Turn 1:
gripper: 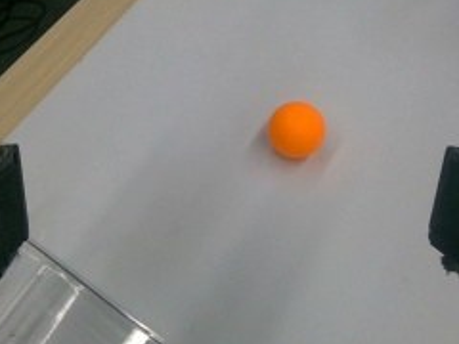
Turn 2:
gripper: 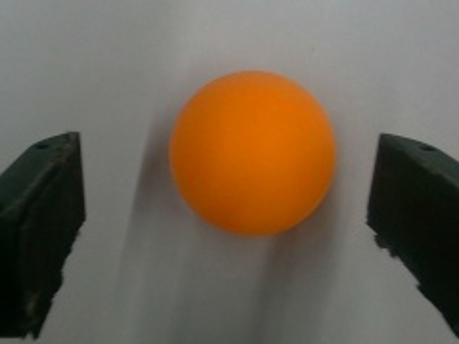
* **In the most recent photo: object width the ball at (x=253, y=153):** 4cm
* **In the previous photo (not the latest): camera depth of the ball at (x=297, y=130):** 28cm
